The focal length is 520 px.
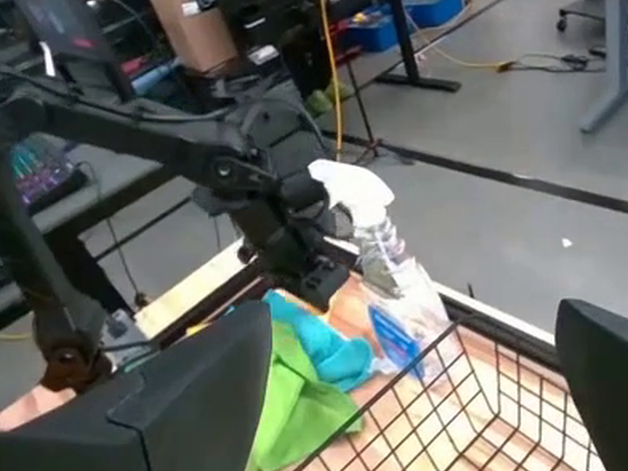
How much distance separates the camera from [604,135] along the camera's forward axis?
7.996ft

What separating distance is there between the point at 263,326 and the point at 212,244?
273.4 centimetres

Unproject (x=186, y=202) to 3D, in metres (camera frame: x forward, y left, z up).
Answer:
(3.275, 0.764, 0.201)

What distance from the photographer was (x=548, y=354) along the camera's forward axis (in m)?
0.552

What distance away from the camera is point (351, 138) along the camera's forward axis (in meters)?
3.283

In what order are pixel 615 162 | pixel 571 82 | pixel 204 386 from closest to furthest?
pixel 204 386, pixel 615 162, pixel 571 82

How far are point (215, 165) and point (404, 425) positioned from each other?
13.56 inches

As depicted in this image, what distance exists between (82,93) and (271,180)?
0.200m

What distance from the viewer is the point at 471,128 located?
291.4cm

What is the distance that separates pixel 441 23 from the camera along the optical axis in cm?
452.5

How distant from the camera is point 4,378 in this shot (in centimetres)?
243.8

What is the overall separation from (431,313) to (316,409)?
7.12 inches

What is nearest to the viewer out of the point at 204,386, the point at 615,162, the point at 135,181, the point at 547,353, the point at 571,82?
the point at 204,386

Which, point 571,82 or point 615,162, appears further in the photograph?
point 571,82

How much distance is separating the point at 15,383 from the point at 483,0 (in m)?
4.676

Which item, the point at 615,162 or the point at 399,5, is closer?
the point at 615,162

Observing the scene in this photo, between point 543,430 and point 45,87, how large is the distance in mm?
593

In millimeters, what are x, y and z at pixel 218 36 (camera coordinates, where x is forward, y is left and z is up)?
(2468, 435, 927)

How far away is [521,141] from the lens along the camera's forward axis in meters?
2.633

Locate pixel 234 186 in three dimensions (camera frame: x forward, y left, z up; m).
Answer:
(0.564, 0.082, 0.052)

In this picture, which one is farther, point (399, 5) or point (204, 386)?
point (399, 5)

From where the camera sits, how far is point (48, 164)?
45.35 inches

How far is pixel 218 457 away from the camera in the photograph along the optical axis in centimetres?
8.1
